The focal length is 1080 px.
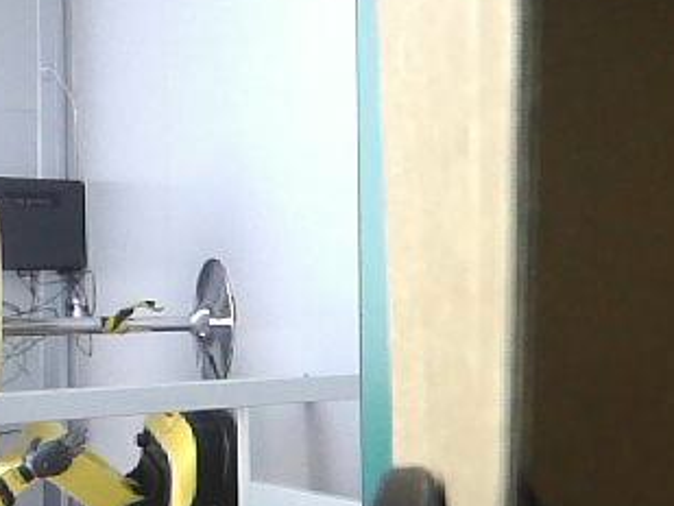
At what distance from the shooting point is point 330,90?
242.5 centimetres

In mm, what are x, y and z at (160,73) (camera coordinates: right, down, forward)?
(-558, -575, 3534)

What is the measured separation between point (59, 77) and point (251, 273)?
223.0cm

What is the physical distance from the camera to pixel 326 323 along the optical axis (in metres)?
2.434

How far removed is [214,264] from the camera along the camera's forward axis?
10.031 feet

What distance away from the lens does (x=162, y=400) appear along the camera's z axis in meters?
1.650

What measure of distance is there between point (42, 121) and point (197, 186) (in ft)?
5.622

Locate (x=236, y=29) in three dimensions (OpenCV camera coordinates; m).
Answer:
(-0.265, -0.601, 2.950)

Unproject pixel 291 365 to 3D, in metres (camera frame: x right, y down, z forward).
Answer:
(-0.108, 0.270, 2.603)

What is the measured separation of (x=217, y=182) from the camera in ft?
10.087

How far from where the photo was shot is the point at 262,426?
2619 millimetres

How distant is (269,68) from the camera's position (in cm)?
274.7

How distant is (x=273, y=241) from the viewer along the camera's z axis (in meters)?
2.703

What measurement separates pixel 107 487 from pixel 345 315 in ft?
2.615

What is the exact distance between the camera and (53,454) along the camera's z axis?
8.538ft
